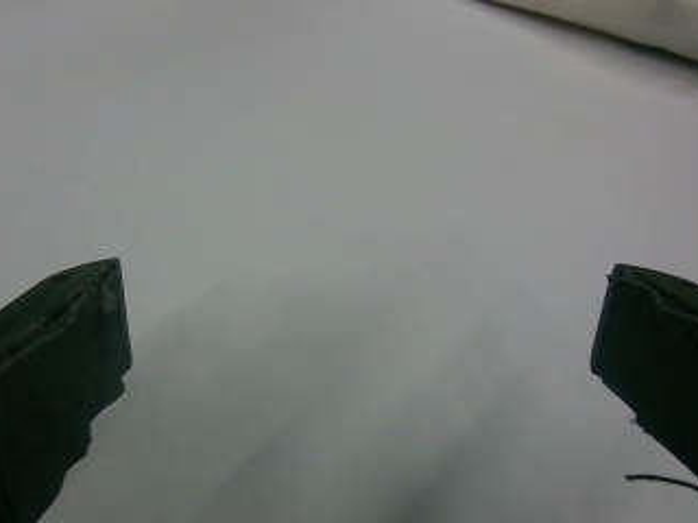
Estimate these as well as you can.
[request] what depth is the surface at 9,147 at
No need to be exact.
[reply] Approx. 19 cm.
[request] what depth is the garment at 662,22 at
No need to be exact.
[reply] Approx. 25 cm.
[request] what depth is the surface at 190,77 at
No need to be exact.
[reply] Approx. 23 cm.
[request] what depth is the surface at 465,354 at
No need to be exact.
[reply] Approx. 15 cm.
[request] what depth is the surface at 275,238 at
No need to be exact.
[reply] Approx. 17 cm.
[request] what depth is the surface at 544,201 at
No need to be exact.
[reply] Approx. 19 cm.
